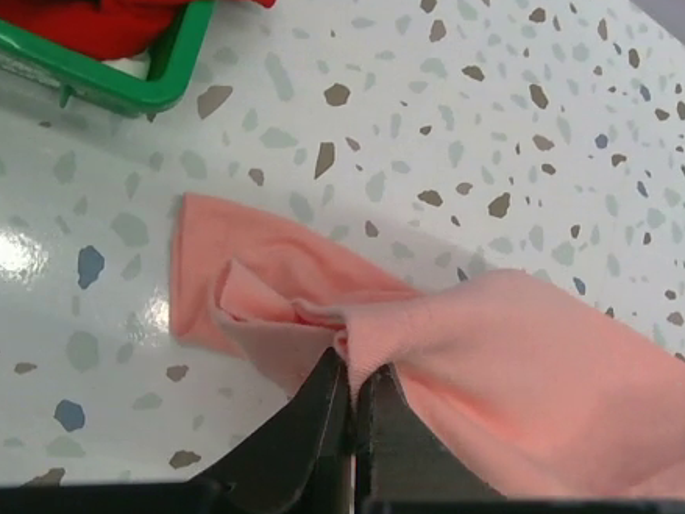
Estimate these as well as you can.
depth of pixel (88, 155): 12.8 inches.
pixel (576, 139) camera range: 18.7 inches.
lens-to-pixel (212, 322) distance: 12.8 inches.
pixel (440, 157) depth (from camera): 16.4 inches.
lens-to-pixel (184, 19) distance: 11.5 inches.
nearer of pixel (61, 113) and pixel (617, 119): Pixel (61, 113).
distance pixel (88, 155) to pixel (212, 322): 4.2 inches.
